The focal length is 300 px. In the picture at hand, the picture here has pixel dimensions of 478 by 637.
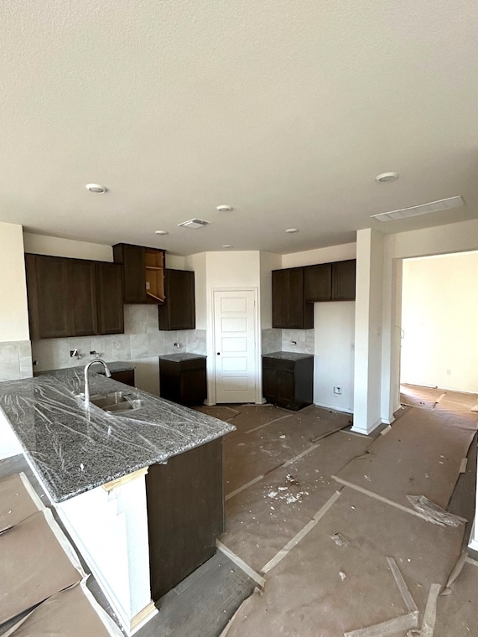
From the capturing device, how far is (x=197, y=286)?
16.7 ft

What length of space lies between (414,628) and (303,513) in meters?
0.91

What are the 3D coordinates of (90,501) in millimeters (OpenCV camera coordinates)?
(-874, 1085, 1661)

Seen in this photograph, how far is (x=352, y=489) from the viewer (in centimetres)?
256

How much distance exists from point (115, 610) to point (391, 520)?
195cm

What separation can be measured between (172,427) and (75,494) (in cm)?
71

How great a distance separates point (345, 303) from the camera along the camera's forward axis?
461 cm

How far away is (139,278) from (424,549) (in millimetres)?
4124

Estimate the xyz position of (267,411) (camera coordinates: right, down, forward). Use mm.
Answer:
(453, 1477, 4604)

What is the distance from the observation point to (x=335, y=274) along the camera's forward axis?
14.3 feet

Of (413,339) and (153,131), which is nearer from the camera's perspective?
(153,131)

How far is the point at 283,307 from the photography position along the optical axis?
5.03 meters

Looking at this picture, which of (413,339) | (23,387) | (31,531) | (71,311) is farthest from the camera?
(413,339)

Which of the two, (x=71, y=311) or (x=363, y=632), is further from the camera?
(x=71, y=311)

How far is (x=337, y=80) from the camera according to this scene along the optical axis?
1.31m

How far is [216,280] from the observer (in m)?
4.92

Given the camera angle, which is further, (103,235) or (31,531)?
(103,235)

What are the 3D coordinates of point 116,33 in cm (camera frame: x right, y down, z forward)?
(-43, -99, 107)

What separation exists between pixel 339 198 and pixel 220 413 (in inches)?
132

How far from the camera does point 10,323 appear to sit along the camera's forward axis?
3144 millimetres

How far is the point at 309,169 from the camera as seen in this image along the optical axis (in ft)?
6.99

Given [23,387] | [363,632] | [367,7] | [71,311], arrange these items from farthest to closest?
1. [71,311]
2. [23,387]
3. [363,632]
4. [367,7]

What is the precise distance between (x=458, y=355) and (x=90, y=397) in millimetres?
6278
